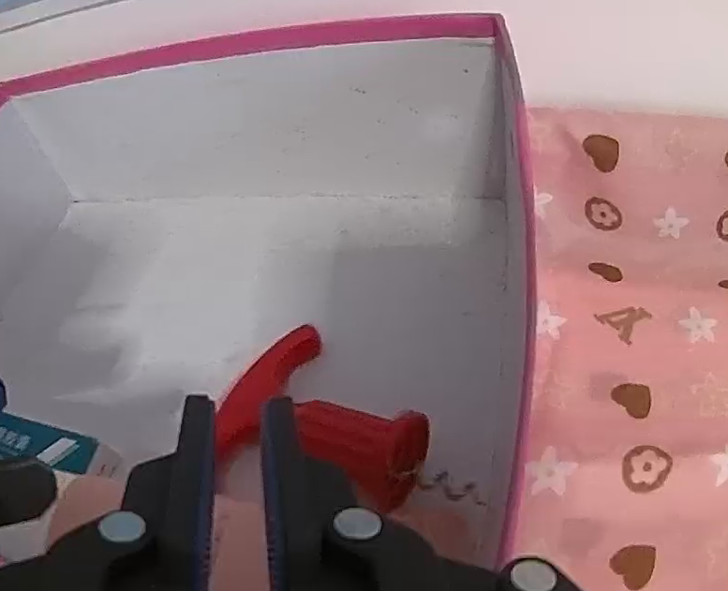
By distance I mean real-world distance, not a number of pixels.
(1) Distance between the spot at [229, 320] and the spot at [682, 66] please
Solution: I'd say 26.3 centimeters.
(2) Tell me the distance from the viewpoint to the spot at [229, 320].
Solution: Approximately 27.6 centimeters.
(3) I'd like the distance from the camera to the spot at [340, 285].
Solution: Roughly 27.9 centimeters from the viewpoint.
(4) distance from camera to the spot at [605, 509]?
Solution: Around 19.3 centimeters.
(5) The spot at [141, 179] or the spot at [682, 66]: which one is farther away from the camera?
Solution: My answer is the spot at [141, 179].
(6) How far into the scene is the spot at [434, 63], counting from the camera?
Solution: 24.3 centimeters from the camera.
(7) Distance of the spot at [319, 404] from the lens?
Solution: Roughly 21.9 centimeters from the viewpoint.
